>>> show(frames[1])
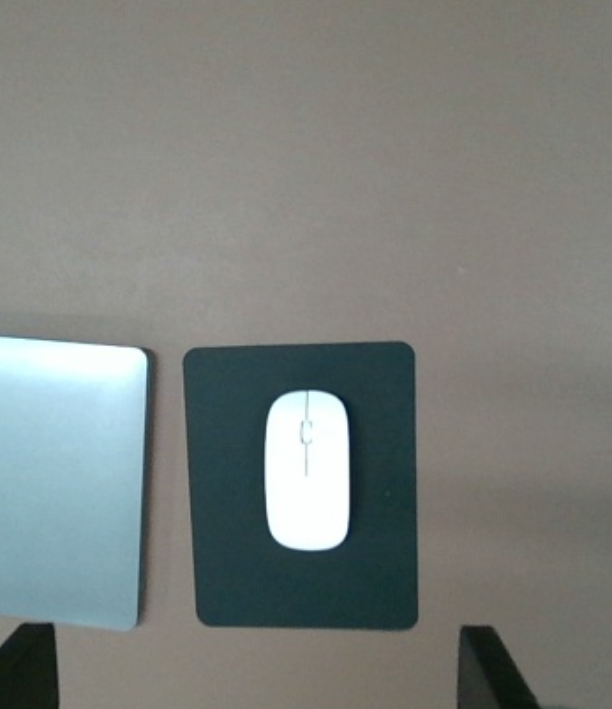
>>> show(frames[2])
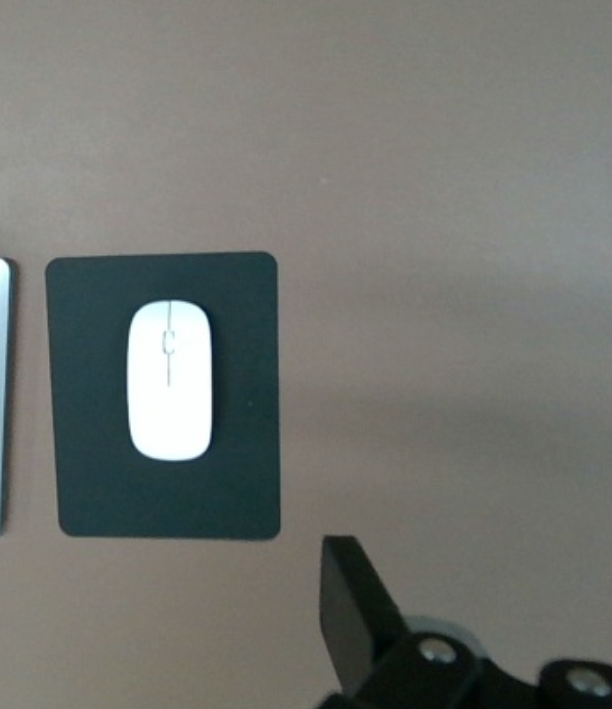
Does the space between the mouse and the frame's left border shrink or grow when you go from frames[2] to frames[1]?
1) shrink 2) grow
2) grow
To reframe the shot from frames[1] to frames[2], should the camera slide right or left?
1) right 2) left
1) right
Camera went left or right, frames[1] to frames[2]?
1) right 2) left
1) right
